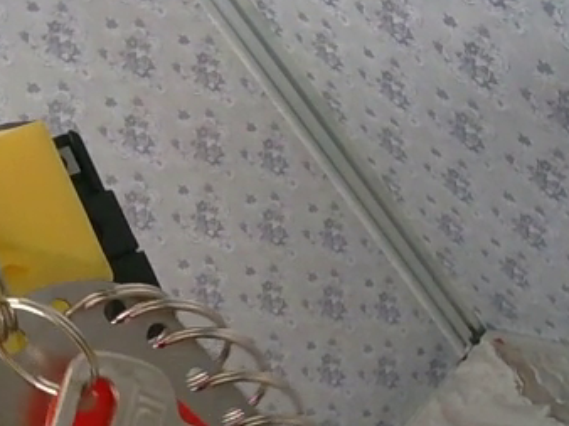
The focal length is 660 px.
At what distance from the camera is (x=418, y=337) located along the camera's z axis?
36.30 inches

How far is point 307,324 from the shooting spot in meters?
0.842

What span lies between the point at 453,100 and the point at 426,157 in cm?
10.5

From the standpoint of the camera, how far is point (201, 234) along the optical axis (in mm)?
776

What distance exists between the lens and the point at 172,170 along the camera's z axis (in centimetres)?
76.1

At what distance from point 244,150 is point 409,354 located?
0.363 metres

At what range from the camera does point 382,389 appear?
0.895 m

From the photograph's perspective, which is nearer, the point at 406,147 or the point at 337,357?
the point at 406,147

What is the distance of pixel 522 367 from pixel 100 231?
728 mm

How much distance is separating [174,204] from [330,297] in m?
0.241

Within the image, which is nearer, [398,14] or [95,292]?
[95,292]

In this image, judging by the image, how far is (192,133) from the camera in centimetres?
77.3

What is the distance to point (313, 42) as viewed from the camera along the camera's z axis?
74.8 centimetres

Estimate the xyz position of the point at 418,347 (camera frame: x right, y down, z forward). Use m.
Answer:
(0.180, 0.185, 0.922)

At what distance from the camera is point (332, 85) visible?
0.780 metres

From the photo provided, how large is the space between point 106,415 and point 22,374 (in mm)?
16

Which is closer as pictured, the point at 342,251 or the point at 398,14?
the point at 398,14

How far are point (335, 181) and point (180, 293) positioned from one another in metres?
0.248

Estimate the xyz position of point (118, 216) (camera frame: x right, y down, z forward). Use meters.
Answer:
(-0.048, 0.001, 0.188)

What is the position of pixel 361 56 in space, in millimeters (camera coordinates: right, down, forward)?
(76, -161, 709)

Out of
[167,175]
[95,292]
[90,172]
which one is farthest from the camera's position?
[167,175]

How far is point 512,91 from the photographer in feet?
1.986

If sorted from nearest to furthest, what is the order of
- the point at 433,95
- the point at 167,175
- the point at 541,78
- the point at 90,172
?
the point at 90,172, the point at 541,78, the point at 433,95, the point at 167,175
